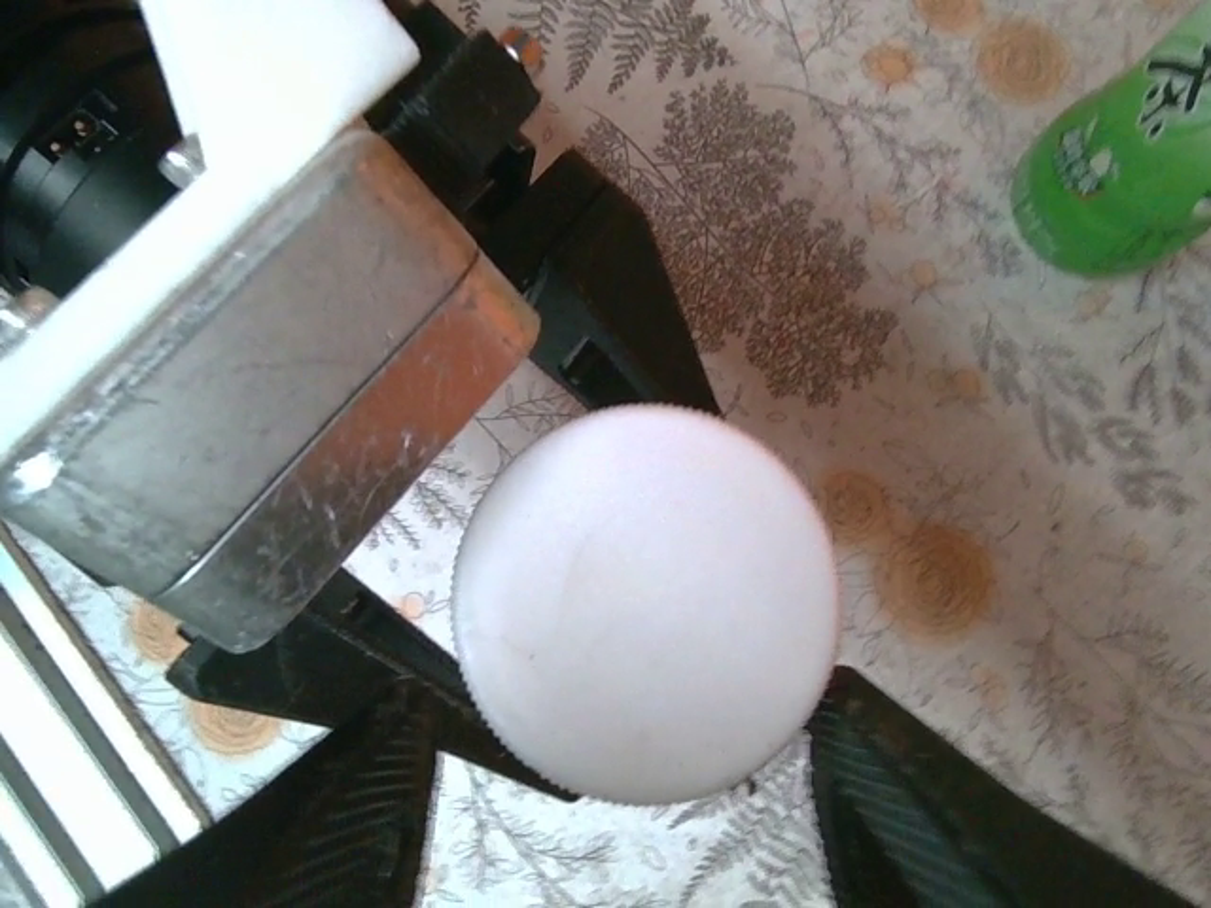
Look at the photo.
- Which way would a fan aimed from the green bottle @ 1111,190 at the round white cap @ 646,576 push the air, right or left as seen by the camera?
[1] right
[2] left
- 2
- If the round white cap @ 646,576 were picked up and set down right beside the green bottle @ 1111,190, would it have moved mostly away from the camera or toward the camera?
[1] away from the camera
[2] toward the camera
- 1
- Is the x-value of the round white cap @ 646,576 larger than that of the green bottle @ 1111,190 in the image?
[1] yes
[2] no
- 2
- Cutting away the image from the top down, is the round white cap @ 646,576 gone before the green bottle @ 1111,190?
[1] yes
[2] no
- 2
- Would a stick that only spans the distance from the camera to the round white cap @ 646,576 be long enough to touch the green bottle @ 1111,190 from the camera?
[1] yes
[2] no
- 2
